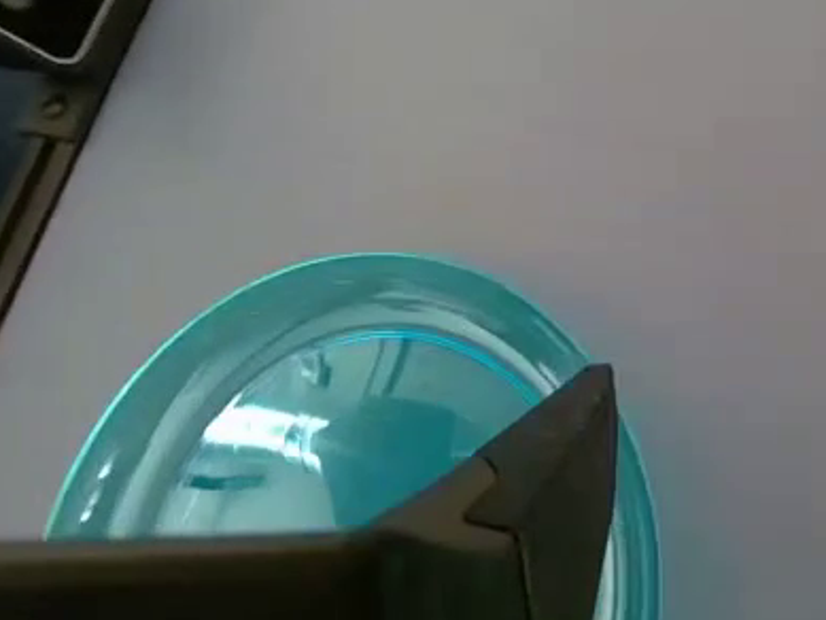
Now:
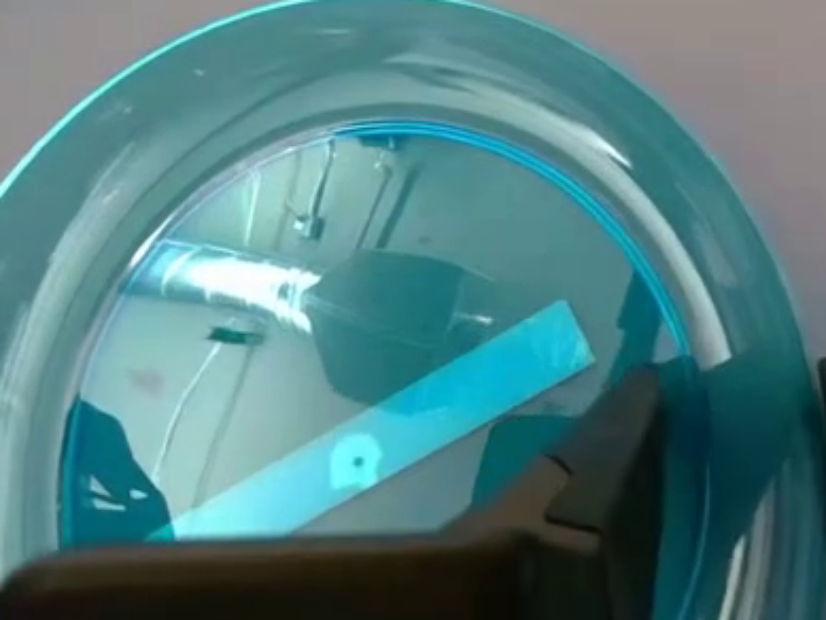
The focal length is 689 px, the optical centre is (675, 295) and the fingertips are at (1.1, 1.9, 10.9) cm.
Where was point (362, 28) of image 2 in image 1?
[359, 279]
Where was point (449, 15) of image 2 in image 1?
[415, 268]
